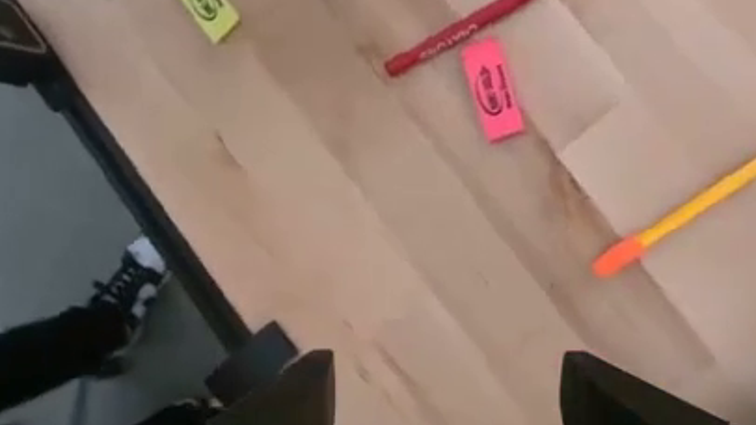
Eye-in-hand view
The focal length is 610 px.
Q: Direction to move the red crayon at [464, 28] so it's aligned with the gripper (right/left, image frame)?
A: left
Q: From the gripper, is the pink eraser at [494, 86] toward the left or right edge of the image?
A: right
